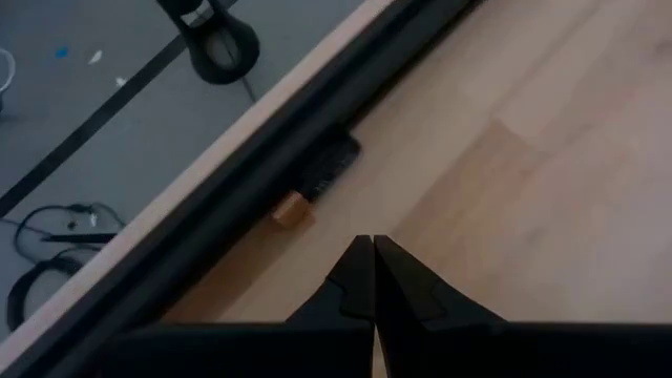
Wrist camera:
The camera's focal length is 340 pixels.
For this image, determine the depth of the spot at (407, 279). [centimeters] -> approximately 7.4 centimeters
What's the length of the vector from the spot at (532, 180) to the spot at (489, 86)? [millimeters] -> approximately 39 millimeters
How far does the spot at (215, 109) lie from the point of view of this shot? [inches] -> approximately 45.0 inches
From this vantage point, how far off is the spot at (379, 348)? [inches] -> approximately 4.4 inches
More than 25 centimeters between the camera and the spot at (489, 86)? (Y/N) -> N
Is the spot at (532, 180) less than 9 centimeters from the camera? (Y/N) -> N
